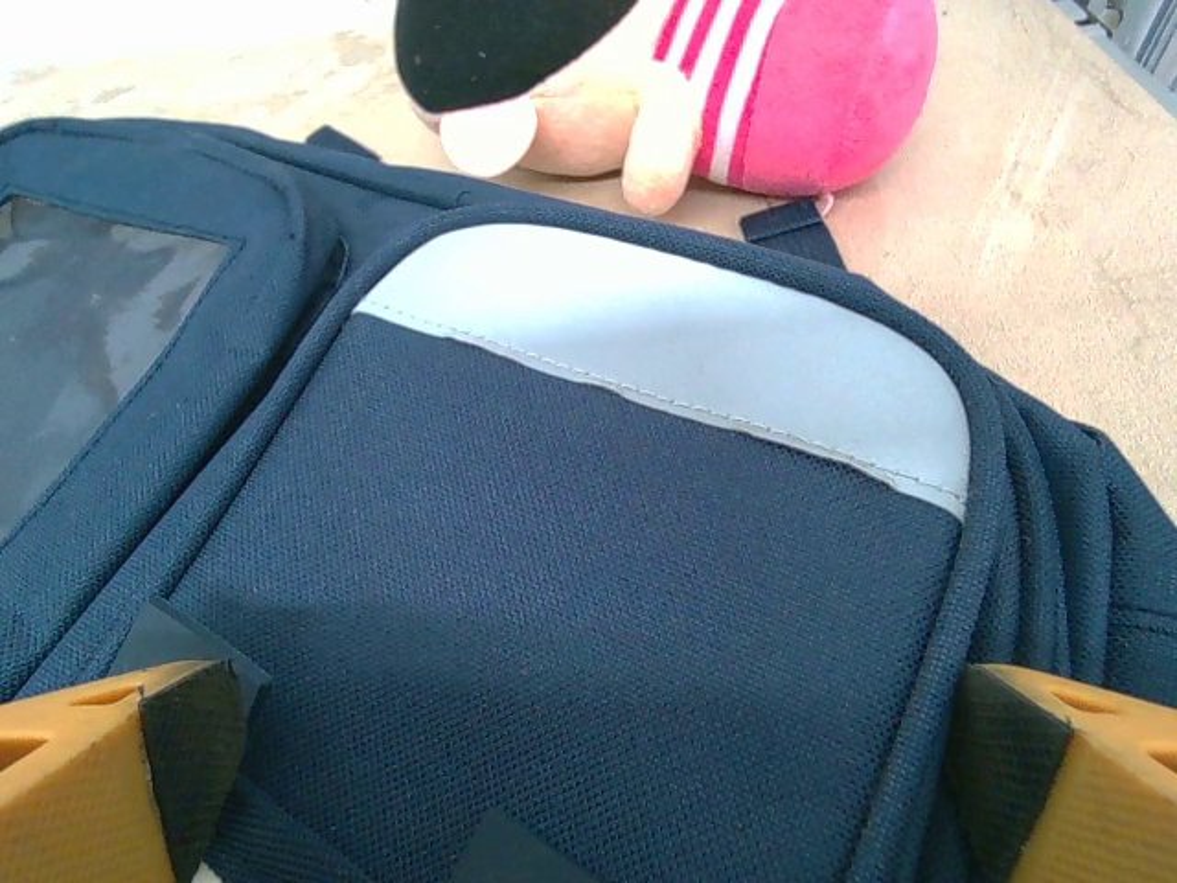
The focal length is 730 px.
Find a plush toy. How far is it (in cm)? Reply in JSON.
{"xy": [762, 96], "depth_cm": 21.6}
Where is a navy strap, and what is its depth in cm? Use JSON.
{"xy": [791, 229], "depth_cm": 23.9}
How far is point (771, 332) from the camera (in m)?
0.124
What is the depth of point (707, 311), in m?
0.128
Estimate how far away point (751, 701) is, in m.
0.095
